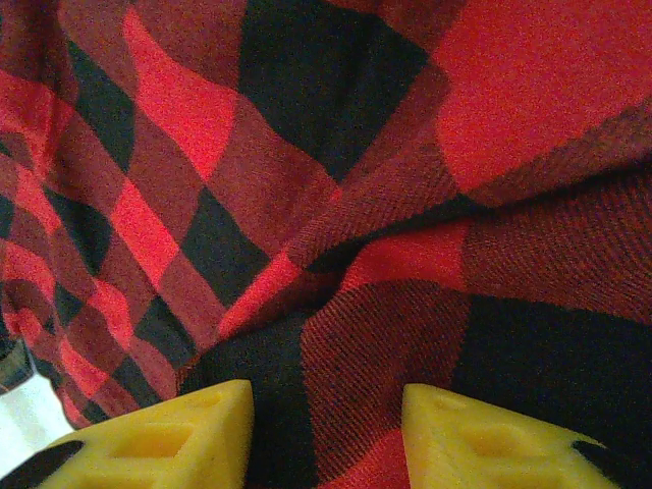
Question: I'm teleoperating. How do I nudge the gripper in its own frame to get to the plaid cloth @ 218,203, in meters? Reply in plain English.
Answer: 0.038 m to the left, 0.028 m up and 0.061 m forward, gripper frame.

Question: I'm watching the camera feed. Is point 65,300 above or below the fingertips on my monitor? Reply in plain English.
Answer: Point 65,300 appears above the fingertips in the image.

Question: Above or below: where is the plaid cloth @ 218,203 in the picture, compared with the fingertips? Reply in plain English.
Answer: The plaid cloth @ 218,203 appears above the fingertips in the picture.

